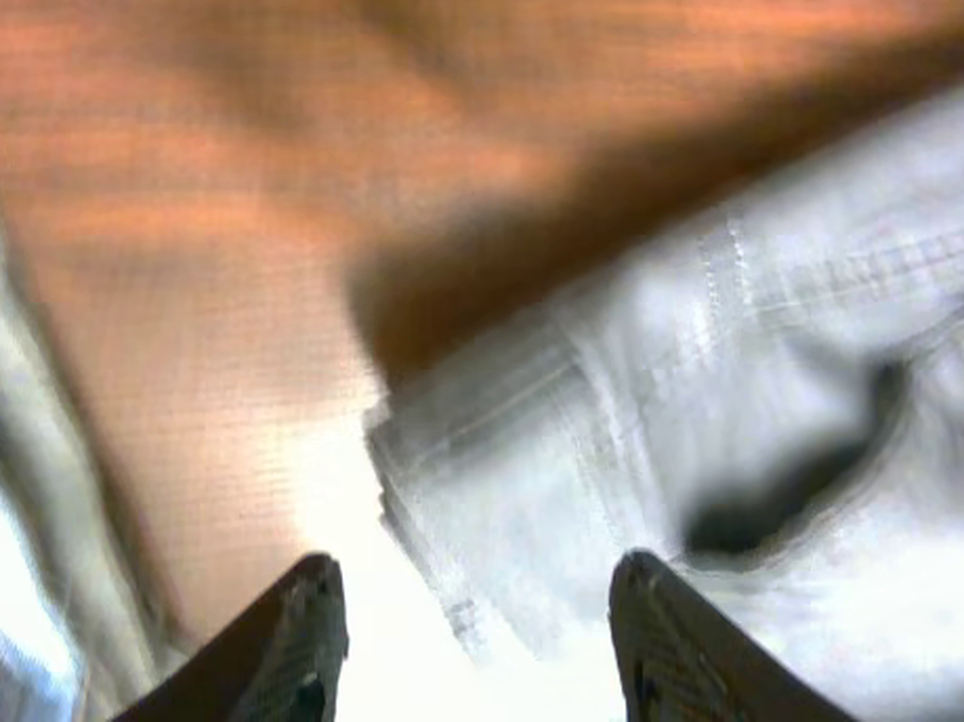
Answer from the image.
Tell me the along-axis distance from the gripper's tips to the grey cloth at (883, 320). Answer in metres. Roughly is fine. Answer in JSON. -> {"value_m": 0.11}
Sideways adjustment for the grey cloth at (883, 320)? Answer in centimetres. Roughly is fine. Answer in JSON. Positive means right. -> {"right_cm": 12}
